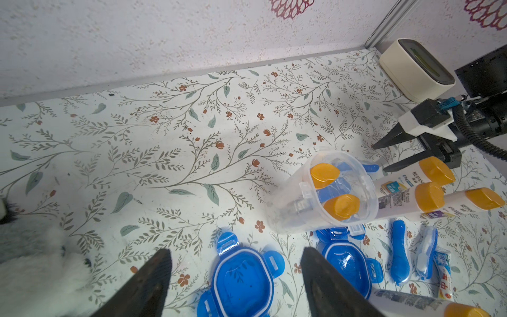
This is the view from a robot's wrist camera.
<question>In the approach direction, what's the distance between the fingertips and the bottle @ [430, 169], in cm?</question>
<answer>Approximately 17.2 cm.</answer>
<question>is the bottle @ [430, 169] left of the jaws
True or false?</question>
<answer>False</answer>
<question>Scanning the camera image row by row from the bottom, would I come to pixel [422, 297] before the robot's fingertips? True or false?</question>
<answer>True.</answer>
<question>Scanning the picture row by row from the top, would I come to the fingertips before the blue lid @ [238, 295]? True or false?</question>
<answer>True.</answer>
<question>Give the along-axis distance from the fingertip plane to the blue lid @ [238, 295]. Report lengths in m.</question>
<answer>Around 0.069 m forward.</answer>
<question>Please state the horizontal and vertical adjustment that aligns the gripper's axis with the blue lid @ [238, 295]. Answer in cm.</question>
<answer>Move 0.3 cm left and 17.0 cm down.</answer>
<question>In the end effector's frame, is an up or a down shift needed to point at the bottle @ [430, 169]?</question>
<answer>Move down.</answer>
